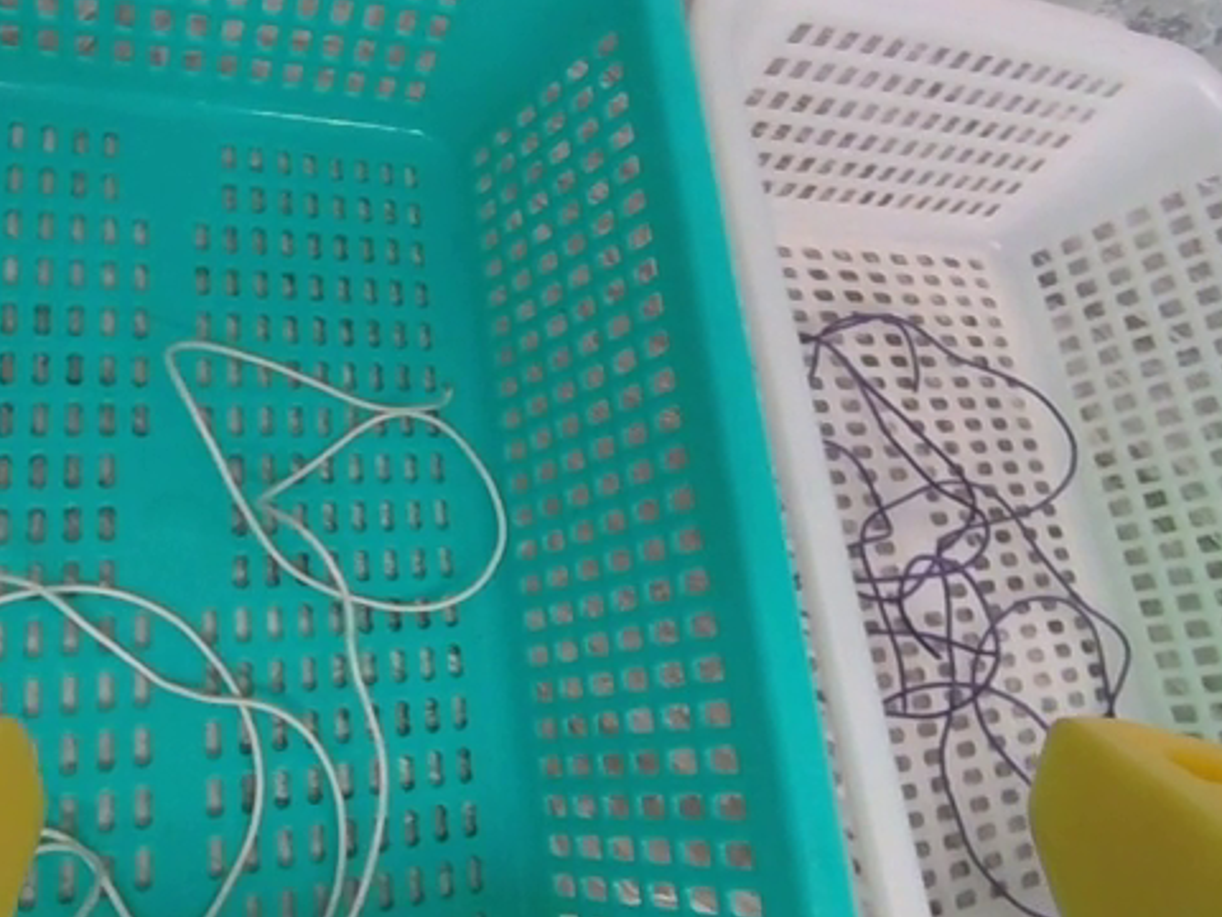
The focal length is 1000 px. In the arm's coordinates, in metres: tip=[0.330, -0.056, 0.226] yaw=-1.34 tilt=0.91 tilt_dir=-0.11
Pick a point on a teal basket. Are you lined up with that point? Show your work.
Teal basket: at (90, 77)
Spot straight below the gripper: (230, 797)
Offset right in the image ≈ -0.068 m
Offset up in the image ≈ 0.208 m
Image right, in the arm's axes = (cos(yaw), sin(yaw)) = (cos(-1.34), sin(-1.34)) = (0.229, -0.973)
Image up, in the arm's axes = (-sin(yaw), cos(yaw)) = (0.973, 0.229)
Move = offset right × image right + offset up × image up = -0.068 × (0.229, -0.973) + 0.208 × (0.973, 0.229) = (0.187, 0.114) m
Target = tip + move = (0.330, -0.056) + (0.187, 0.114) = (0.517, 0.058) m
Length of the move = √(0.187² + 0.114²) = 0.219 m
Lined up (within 0.02 m)? 0.219 ≥ 0.02, so no
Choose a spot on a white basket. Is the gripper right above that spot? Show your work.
White basket: at (1019, 174)
Spot straight below the gripper: (230, 797)
Offset right in the image ≈ 0.293 m
Offset up in the image ≈ 0.249 m
Image right, in the arm's axes = (cos(yaw), sin(yaw)) = (cos(-1.34), sin(-1.34)) = (0.229, -0.973)
Image up, in the arm's axes = (-sin(yaw), cos(yaw)) = (0.973, 0.229)
Move = offset right × image right + offset up × image up = 0.293 × (0.229, -0.973) + 0.249 × (0.973, 0.229) = (0.309, -0.228) m
Target = tip + move = (0.330, -0.056) + (0.309, -0.228) = (0.639, -0.284) m
Length of the move = √(0.309² + (-0.228)²) = 0.384 m
Lined up (within 0.02 m)? 0.384 ≥ 0.02, so no
